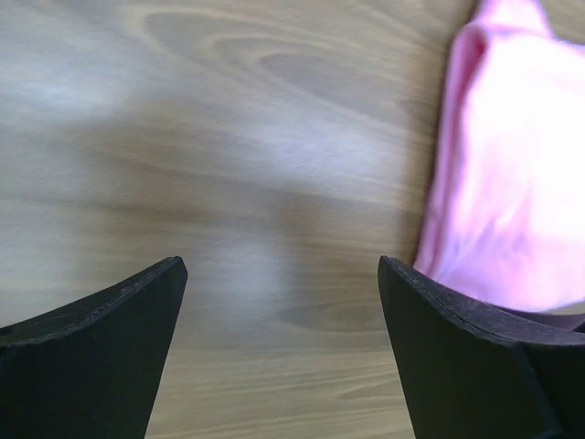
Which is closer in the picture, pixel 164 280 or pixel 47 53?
pixel 164 280

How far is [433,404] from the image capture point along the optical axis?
0.093 m

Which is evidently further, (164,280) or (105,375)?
(164,280)

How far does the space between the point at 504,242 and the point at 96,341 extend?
0.921 feet

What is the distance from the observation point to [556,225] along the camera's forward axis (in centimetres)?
29.2

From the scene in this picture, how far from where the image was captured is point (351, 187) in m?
0.229

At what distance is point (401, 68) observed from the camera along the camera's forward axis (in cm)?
22.4

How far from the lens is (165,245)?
0.626 feet

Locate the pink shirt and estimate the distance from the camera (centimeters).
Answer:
(512, 165), 25.6 centimeters

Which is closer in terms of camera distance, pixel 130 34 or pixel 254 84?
pixel 130 34

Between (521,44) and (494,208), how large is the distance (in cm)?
11.0

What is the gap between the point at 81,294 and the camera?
0.588 feet

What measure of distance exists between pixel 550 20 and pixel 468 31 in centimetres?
9.5

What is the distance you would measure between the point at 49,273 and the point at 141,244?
4.3cm

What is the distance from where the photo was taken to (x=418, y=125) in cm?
23.9

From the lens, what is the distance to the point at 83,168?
16.7cm

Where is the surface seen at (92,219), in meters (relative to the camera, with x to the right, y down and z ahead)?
(-0.099, -0.002, 0.174)

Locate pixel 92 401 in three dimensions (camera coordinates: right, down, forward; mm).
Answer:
(-47, 41, 82)
